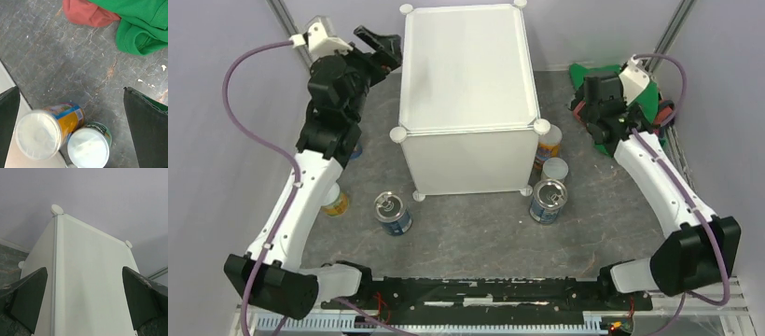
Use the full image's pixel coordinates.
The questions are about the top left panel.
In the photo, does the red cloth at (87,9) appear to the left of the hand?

no

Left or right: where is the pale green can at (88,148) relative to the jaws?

right

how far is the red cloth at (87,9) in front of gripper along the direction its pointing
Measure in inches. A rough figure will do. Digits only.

9

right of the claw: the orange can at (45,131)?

no

